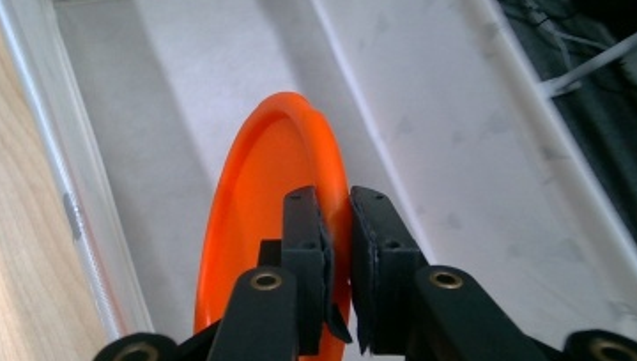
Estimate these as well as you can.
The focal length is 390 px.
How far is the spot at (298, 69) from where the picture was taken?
41.2cm
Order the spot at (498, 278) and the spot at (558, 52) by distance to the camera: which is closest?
The spot at (498, 278)
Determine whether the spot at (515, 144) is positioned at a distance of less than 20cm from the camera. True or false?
False
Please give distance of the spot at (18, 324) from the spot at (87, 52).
23.8cm
